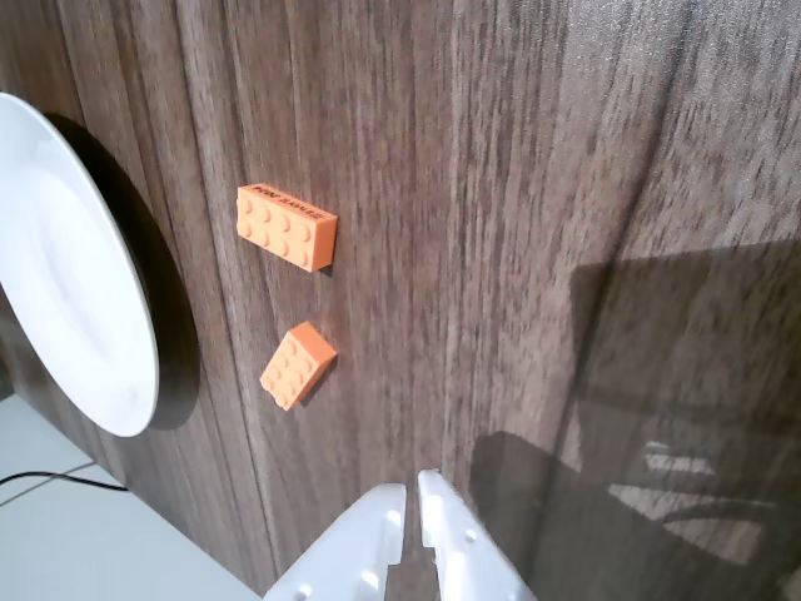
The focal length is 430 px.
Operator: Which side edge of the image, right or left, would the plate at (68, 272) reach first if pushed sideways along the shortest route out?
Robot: left
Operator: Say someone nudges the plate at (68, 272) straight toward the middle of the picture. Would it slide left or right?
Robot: right
